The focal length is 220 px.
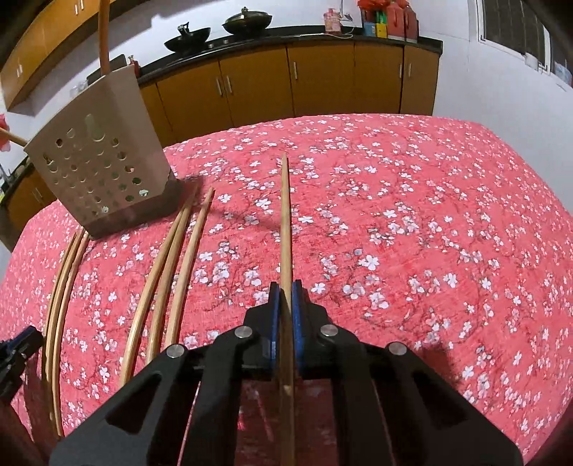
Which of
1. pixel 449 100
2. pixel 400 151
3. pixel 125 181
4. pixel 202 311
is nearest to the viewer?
pixel 202 311

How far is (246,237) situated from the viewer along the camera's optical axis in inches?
6.38

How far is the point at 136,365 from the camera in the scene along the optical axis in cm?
10.1

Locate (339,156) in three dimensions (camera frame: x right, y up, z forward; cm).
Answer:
(5.7, 8.2, 22.2)

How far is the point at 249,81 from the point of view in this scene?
102.0 cm

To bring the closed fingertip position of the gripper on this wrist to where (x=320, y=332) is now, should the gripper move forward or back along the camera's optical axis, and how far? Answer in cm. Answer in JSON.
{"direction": "back", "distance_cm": 5.2}

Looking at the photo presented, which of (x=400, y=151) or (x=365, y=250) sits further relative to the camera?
(x=400, y=151)

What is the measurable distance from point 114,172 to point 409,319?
24.5cm

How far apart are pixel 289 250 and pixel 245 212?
0.189ft

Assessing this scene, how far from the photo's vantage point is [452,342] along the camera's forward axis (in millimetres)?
92

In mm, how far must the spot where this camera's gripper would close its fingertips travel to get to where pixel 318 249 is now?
38

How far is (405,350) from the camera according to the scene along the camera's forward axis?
0.063 metres

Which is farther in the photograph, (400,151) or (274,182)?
(400,151)

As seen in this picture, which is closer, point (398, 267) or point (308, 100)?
point (398, 267)

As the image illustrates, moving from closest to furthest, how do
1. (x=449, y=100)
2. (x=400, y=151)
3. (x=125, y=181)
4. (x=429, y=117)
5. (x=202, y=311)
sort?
(x=202, y=311) < (x=125, y=181) < (x=400, y=151) < (x=429, y=117) < (x=449, y=100)

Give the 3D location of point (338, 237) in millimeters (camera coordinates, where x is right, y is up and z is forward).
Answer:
(37, -3, 153)

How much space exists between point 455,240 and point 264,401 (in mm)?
173

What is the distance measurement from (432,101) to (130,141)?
1.933 m

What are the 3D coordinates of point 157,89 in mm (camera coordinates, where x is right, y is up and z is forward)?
(-726, 810, 891)

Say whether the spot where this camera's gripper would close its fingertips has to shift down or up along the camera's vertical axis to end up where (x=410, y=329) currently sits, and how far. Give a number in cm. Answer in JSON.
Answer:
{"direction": "down", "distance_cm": 1.9}

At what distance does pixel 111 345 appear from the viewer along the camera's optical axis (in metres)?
0.109

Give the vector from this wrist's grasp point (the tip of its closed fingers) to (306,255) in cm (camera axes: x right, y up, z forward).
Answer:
(1.2, 2.2, 1.7)

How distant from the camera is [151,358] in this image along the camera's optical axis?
0.103 metres

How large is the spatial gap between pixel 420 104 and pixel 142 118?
182.0 centimetres

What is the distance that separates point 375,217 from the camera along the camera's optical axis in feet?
0.530

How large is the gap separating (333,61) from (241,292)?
54.39 inches

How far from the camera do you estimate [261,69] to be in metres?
0.976
